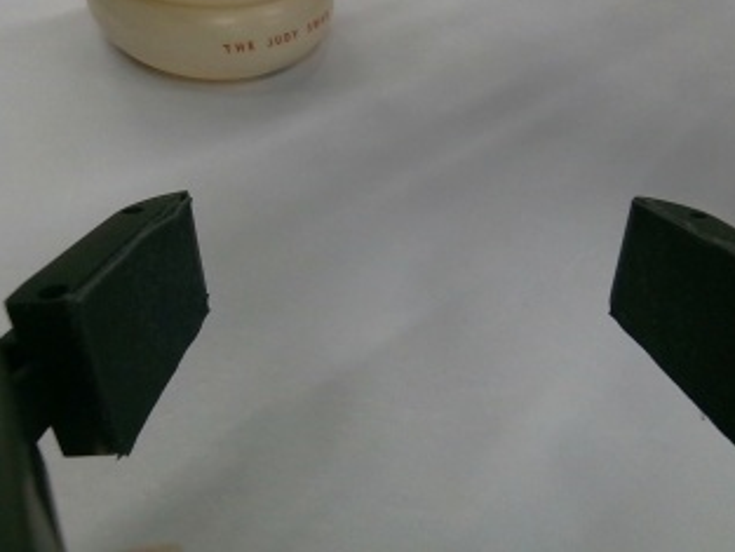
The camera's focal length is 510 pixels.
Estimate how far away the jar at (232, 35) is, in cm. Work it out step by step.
Actual span ~ 8.7 cm
Edge pixels: (104, 35), (322, 35)
Span in the image = 322 - 104 = 218 px
Distance = focal length * actual span / span in the image = 510 * 8.7 / 218 = 20.4 cm
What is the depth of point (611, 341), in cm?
16.7
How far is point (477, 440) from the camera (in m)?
0.14
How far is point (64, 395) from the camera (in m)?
0.07
